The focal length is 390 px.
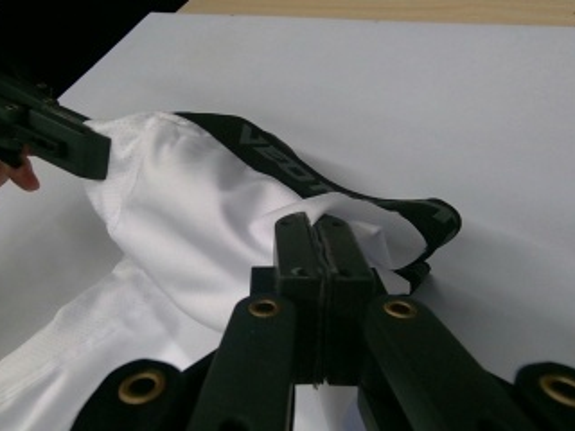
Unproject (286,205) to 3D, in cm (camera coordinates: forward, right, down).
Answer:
(13.9, -0.1, -0.3)

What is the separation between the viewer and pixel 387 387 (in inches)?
2.62

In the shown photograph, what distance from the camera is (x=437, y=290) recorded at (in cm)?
17.7

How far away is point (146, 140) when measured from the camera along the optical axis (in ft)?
0.55

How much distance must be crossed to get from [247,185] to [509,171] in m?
0.13

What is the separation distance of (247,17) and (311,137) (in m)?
0.24

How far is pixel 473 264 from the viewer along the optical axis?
17.7 centimetres

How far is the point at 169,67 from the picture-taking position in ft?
1.43

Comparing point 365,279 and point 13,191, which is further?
point 13,191

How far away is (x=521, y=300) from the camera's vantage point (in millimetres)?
161

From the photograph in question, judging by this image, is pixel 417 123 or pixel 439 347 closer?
pixel 439 347

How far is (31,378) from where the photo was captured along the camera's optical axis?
0.775 ft

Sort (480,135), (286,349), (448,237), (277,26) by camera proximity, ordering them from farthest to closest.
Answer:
(277,26), (480,135), (448,237), (286,349)

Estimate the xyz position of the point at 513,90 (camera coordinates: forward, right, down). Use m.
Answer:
(0.226, 0.127, -0.071)

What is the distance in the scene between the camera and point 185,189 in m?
0.15

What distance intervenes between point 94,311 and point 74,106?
1.118 feet

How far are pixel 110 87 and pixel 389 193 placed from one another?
0.41 m

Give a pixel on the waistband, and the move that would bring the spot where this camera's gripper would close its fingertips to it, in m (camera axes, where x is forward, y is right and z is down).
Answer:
(293, 166), offset (0.074, -0.001, -0.032)
